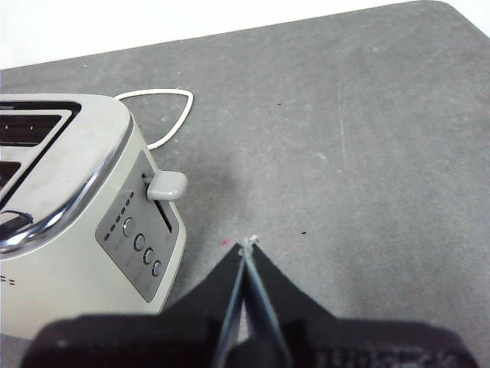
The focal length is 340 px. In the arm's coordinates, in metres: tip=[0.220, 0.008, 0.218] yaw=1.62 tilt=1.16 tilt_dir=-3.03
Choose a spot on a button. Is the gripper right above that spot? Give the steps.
Button: at (139, 242)
Where the gripper would land: below the picture
Offset right in the picture ≈ -0.101 m
Offset up in the picture ≈ 0.084 m
Picture right, in the arm's axes = (cos(yaw), sin(yaw)) = (cos(1.62), sin(1.62)) = (-0.049, 0.999)
Picture up, in the arm's axes = (-sin(yaw), cos(yaw)) = (-0.999, -0.049)
Move = offset right × picture right + offset up × picture up = -0.101 × (-0.049, 0.999) + 0.084 × (-0.999, -0.049) = (-0.079, -0.105) m
New position = tip + move = (0.220, 0.008) + (-0.079, -0.105) = (0.141, -0.097) m
Distance to move = √((-0.079)² + (-0.105)²) = 0.131 m
Lined up (within 0.02 m)? 0.131 ≥ 0.02, so no
